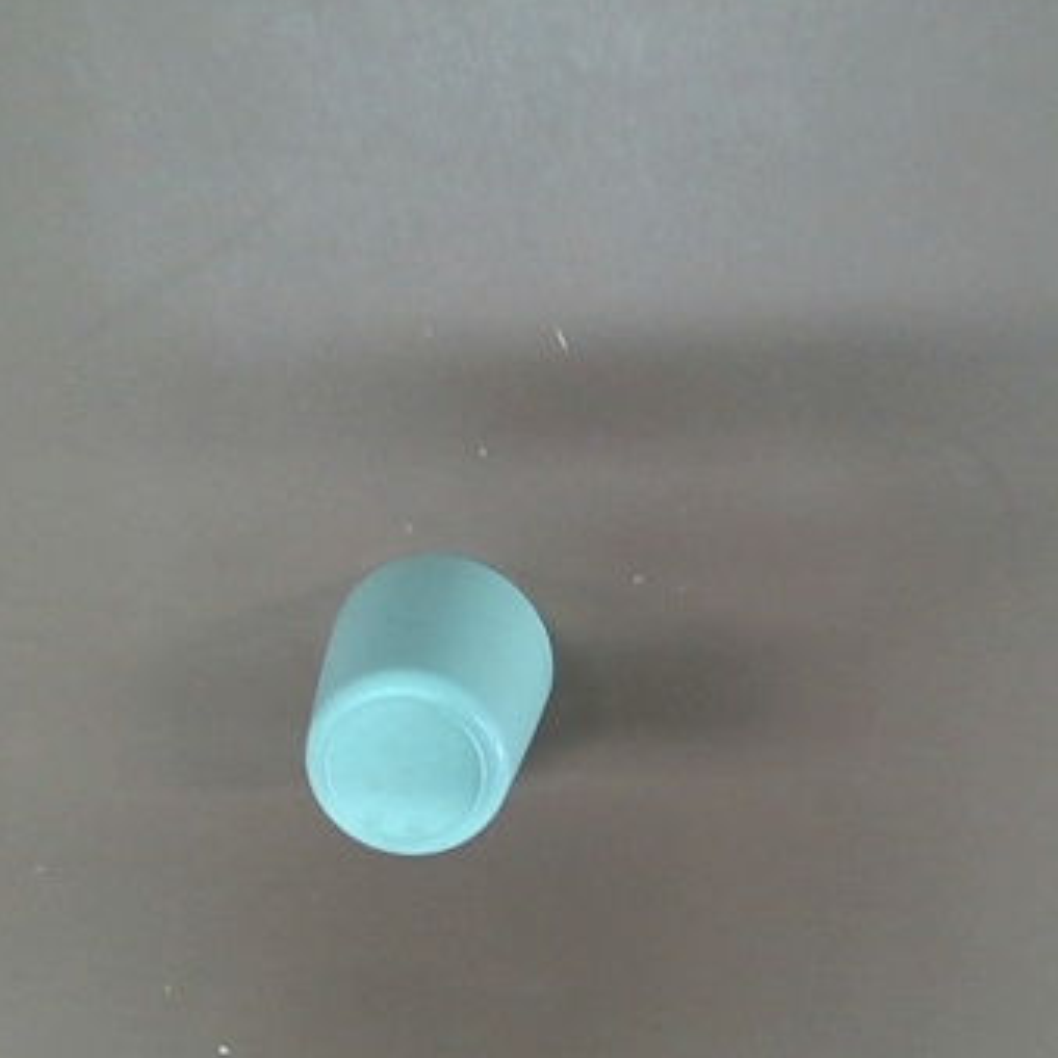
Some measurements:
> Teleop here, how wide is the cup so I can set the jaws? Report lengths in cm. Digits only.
6.3
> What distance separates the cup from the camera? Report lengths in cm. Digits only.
32.2
